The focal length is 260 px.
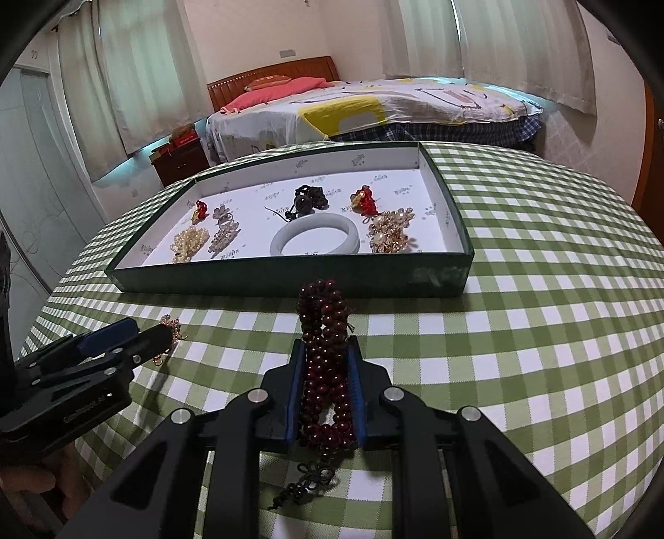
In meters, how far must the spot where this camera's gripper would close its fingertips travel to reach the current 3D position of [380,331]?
0.034

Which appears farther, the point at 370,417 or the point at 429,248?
the point at 429,248

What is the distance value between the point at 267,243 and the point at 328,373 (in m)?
0.146

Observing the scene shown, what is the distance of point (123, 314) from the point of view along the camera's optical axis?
0.200m

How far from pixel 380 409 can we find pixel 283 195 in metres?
0.266

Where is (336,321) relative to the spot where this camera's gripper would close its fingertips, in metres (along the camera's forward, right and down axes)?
(-0.022, 0.004, -0.021)

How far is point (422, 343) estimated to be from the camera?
0.127 metres

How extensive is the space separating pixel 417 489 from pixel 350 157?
0.318m

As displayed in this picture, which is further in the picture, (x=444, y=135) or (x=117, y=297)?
(x=444, y=135)

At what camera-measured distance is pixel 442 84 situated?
102.0 cm

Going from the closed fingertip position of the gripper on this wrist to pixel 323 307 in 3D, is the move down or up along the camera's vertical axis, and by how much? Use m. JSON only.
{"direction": "up", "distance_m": 0.027}

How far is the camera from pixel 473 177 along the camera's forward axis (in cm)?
24.8

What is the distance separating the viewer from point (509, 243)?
16.4 cm

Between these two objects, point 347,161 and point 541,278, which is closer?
point 541,278

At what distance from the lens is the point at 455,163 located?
281mm

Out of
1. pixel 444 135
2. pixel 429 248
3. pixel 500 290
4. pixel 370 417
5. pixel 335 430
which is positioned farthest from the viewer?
pixel 444 135

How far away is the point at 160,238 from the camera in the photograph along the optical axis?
285 mm

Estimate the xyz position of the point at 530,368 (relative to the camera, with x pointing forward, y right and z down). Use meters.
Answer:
(0.098, 0.111, 0.045)

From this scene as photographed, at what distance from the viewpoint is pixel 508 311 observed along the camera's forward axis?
12.6 cm

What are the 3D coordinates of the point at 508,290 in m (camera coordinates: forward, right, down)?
(0.135, 0.121, 0.004)

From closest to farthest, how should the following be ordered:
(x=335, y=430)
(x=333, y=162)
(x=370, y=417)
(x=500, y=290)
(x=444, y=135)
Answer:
(x=370, y=417) < (x=335, y=430) < (x=500, y=290) < (x=333, y=162) < (x=444, y=135)

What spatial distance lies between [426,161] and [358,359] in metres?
0.226

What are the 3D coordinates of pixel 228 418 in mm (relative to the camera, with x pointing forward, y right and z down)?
(63, -28, 39)

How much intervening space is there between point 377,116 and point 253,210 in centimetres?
46.2

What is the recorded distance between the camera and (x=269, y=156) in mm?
457

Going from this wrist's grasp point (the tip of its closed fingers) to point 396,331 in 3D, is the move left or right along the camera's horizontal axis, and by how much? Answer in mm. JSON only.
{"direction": "right", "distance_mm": 39}

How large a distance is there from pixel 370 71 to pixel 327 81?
59.1 cm
